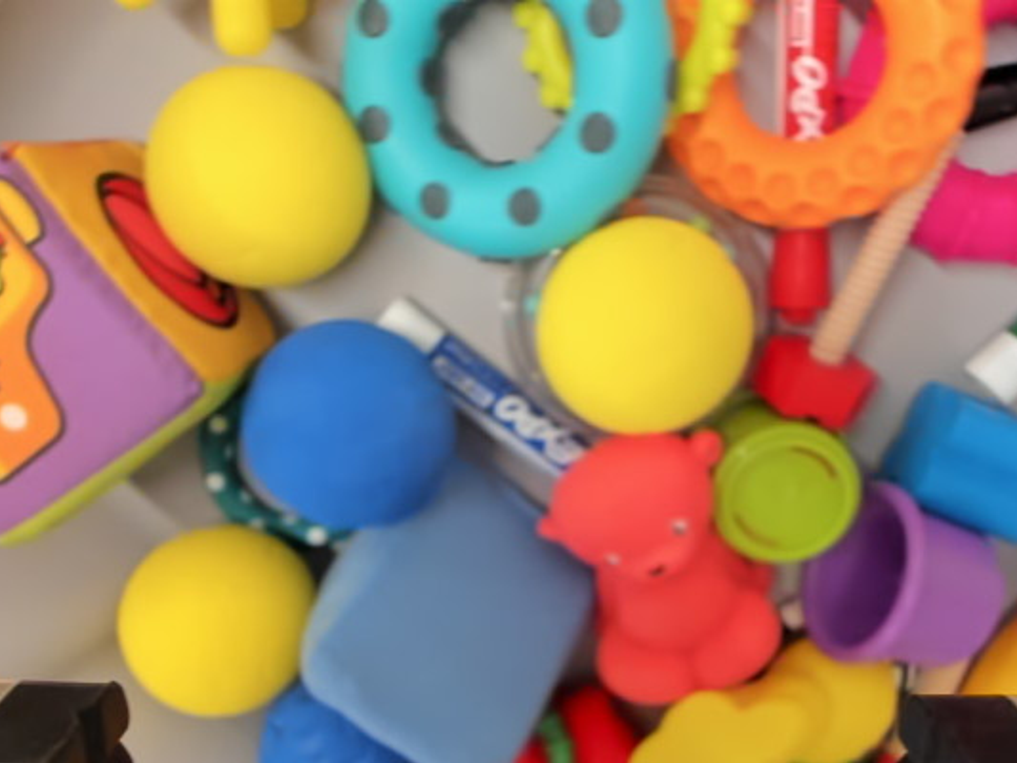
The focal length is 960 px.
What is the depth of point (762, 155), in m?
0.273
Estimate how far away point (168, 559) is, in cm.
30.2
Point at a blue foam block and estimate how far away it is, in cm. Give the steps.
Location: (449, 615)
Edges: (370, 734), (535, 519)
Size in the image = √((535 − 370)² + (734 − 519)²) = 271 px
Physical size ≈ 8.8 cm
Distance = focal length × physical size ÷ size in the image = 960 × 8.8 ÷ 271 = 31.2 cm
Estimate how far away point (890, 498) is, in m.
0.303
